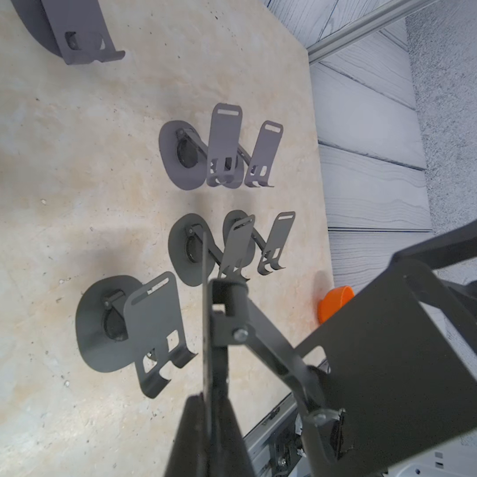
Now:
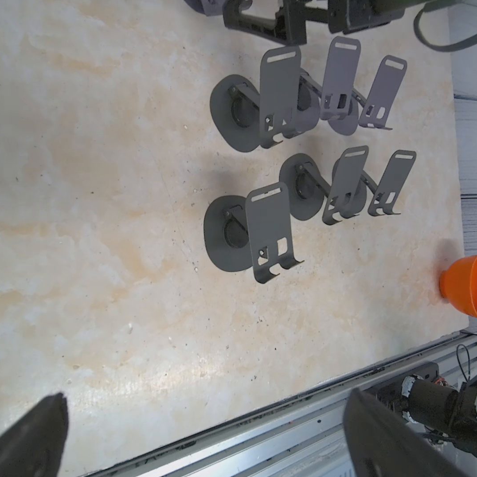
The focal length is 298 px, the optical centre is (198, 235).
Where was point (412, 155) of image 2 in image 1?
[292, 214]
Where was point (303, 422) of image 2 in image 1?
out of view
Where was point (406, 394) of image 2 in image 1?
[299, 432]
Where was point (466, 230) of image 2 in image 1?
[333, 258]
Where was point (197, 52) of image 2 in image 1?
[58, 105]
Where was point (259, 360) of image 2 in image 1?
[154, 463]
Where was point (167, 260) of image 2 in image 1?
[22, 385]
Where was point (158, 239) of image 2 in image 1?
[6, 361]
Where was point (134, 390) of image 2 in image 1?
out of view
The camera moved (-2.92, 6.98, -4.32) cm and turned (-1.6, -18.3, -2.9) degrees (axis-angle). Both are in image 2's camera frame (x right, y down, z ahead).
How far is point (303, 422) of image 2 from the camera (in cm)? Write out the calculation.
Same point in image 1: out of view, so can't triangulate
Estimated depth ≈ 37.8 cm
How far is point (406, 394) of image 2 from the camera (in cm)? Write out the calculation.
Same point in image 1: (299, 432)
Lens distortion: small, but non-square pixels can throw off triangulation
Estimated depth ≈ 46.8 cm
